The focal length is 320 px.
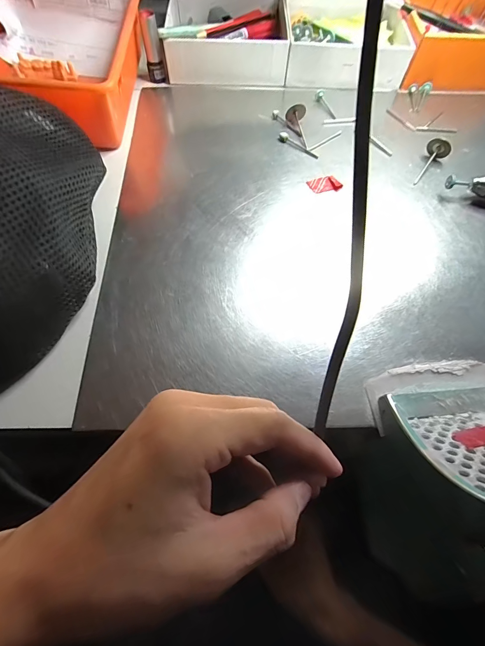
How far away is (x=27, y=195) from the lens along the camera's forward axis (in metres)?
0.199

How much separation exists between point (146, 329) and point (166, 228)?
0.307 feet

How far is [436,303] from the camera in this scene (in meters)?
0.248

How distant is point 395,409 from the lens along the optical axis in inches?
7.72

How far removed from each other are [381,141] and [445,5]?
0.784ft

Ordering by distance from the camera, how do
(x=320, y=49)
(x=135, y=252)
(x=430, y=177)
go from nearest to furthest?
(x=135, y=252) → (x=430, y=177) → (x=320, y=49)

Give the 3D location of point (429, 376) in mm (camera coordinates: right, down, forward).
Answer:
(126, 36, 219)

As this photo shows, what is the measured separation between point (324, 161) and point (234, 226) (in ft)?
0.385

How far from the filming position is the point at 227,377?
22.0 cm

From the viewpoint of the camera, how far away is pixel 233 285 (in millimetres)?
250

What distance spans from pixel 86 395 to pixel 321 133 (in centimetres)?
32.3

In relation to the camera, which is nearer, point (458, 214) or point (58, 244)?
point (58, 244)

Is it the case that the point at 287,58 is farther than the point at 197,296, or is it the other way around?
the point at 287,58

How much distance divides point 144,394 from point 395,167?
0.305m

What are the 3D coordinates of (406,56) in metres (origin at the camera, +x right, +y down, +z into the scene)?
(0.175, -0.285, 0.347)

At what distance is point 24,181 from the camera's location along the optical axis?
0.199m

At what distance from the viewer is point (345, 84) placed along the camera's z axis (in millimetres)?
368

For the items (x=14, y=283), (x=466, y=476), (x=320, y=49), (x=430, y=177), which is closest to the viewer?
(x=466, y=476)

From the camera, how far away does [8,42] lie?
1.115 feet

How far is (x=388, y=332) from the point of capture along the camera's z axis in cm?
23.7

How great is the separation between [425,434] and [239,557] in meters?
0.131

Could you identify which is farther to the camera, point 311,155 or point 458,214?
point 311,155

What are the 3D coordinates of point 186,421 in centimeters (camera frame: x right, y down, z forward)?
(-2.0, 3.5, 11.4)
